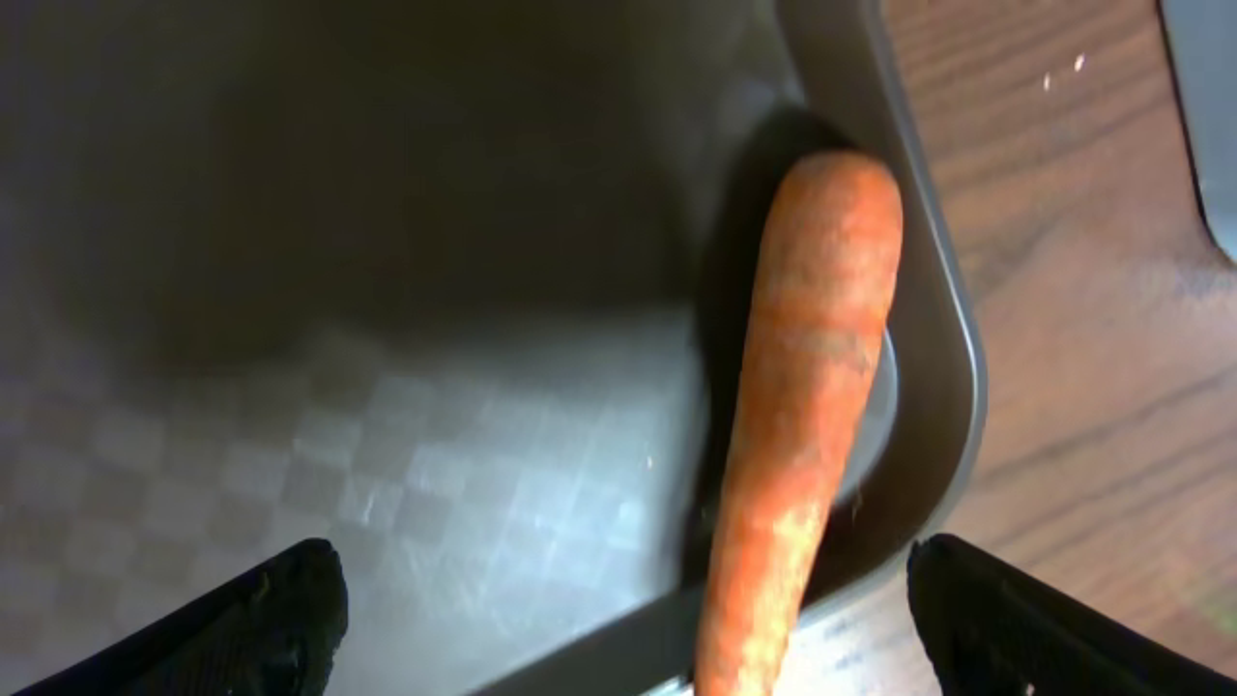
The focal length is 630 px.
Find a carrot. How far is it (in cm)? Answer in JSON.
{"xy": [832, 244], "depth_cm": 12.1}
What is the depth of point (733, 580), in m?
0.130
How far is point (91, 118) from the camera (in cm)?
11.9
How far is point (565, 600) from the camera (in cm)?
15.4
